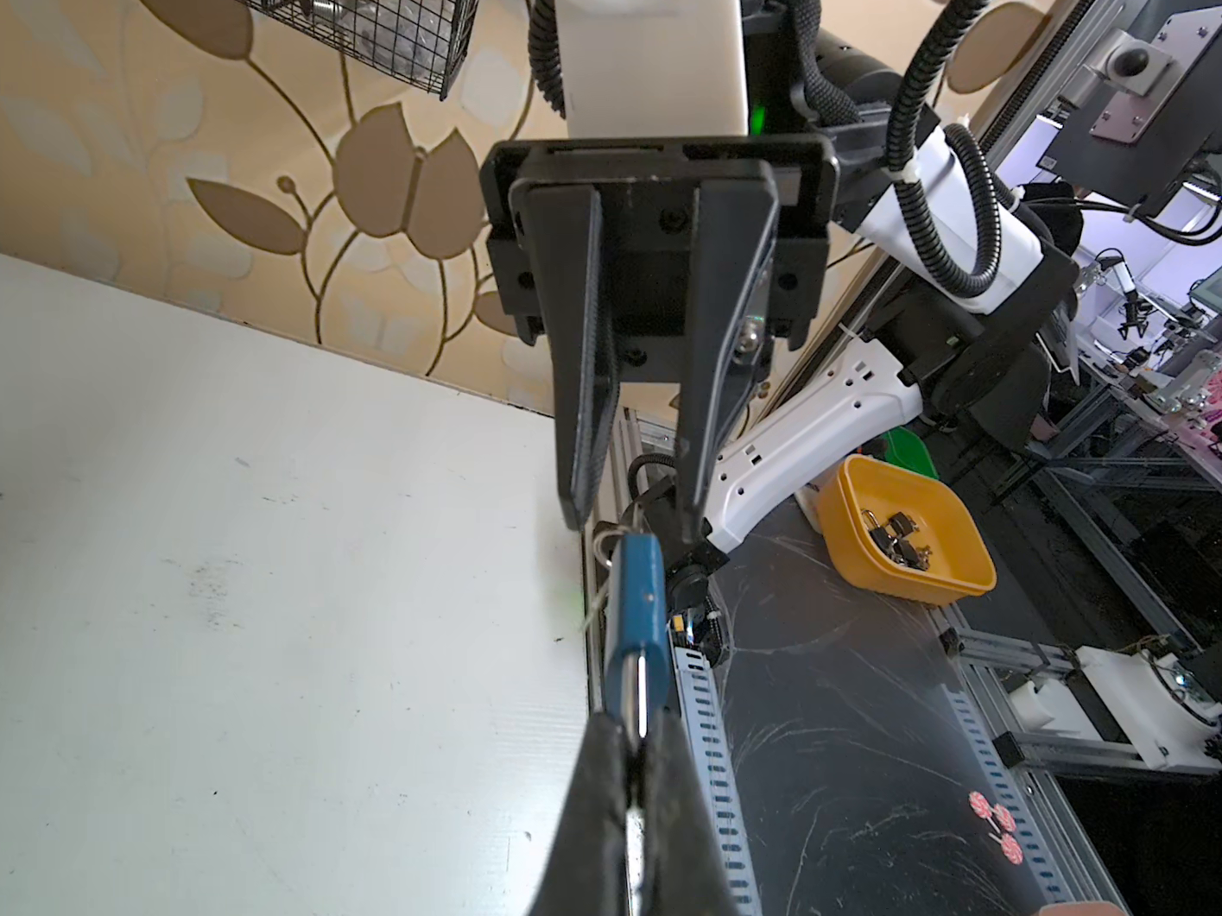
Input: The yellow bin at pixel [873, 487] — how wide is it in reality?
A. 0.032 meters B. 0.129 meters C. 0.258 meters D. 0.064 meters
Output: C
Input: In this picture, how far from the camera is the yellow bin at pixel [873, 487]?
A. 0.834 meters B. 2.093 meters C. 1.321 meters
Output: A
